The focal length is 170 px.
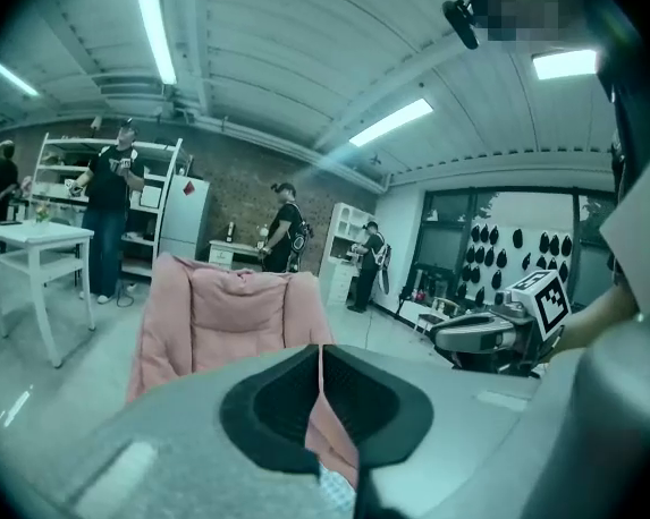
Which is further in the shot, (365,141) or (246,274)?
(365,141)

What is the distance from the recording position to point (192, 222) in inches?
73.58

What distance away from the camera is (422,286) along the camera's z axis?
2821mm

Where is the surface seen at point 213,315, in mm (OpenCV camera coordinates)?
(-375, 191, 503)

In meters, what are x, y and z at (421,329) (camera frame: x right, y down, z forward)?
(1.437, 1.034, 2.276)

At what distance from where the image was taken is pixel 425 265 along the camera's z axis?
2840 millimetres

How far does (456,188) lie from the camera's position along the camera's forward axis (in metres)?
2.481

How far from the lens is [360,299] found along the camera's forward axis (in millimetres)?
3008

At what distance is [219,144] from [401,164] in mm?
3200

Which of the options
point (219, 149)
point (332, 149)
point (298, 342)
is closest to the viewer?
point (298, 342)

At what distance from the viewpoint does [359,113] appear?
5.647 feet

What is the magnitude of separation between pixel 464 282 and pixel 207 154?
14.896 ft

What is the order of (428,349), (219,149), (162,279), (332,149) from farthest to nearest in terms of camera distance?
(332,149), (219,149), (428,349), (162,279)

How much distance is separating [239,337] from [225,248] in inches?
79.10

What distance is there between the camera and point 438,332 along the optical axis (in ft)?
0.601

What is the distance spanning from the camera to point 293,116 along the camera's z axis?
212.1cm

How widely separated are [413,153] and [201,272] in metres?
3.180

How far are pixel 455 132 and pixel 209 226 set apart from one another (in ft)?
12.431

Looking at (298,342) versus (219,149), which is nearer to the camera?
(298,342)

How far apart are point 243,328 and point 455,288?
2.931 metres

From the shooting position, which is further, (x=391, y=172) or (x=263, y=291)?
(x=391, y=172)

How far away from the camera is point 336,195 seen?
3359 millimetres

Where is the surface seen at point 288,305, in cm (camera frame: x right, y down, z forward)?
(-14.8, 18.9, 68.1)
